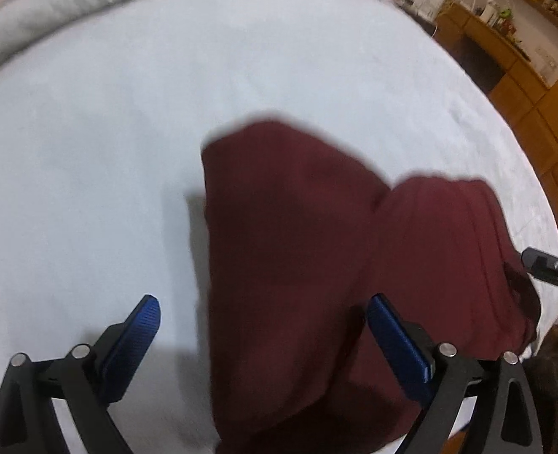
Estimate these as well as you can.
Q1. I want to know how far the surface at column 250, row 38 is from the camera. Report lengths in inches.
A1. It's 13.9 in away.

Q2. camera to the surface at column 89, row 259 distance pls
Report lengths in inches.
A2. About 6.2 in from the camera.

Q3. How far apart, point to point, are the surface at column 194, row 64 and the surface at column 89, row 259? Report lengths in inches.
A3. About 11.0 in apart.

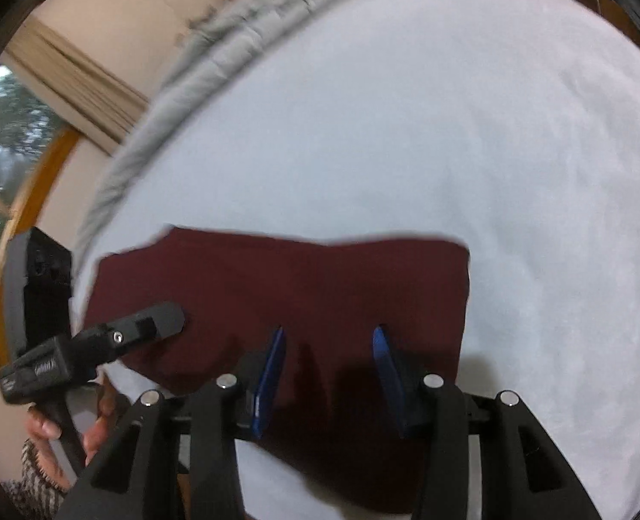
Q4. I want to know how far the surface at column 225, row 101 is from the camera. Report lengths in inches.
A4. It's 21.4 in away.

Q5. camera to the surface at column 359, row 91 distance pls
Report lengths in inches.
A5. About 12.0 in from the camera.

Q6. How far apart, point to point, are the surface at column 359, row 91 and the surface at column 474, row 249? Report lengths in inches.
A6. About 10.7 in apart.

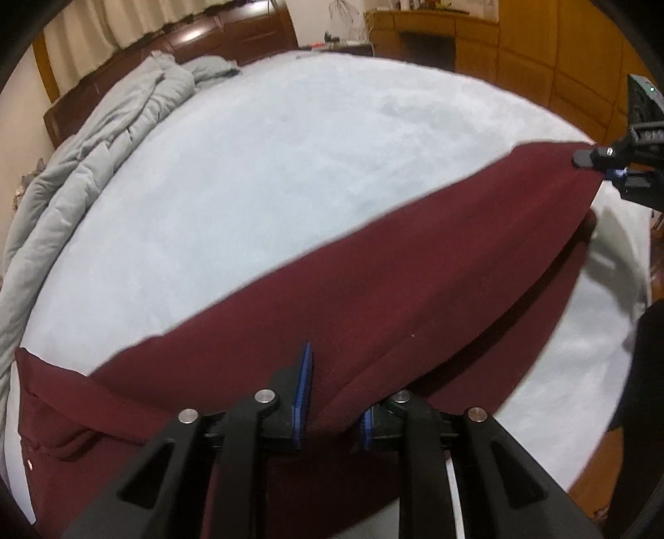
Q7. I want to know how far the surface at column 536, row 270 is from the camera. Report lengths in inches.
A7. It's 5.2 in away.

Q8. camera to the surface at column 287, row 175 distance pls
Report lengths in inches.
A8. About 10.9 in from the camera.

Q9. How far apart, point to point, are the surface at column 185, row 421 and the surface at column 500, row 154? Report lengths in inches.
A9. About 13.8 in apart.

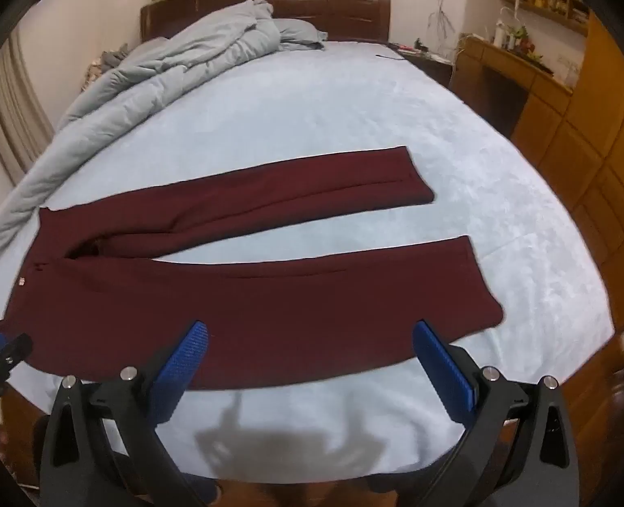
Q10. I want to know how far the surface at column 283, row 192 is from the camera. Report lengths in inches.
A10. It's 14.6 in away.

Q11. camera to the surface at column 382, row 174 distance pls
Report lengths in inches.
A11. About 15.2 in from the camera.

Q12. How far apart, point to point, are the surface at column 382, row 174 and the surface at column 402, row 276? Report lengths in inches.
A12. About 7.4 in apart.

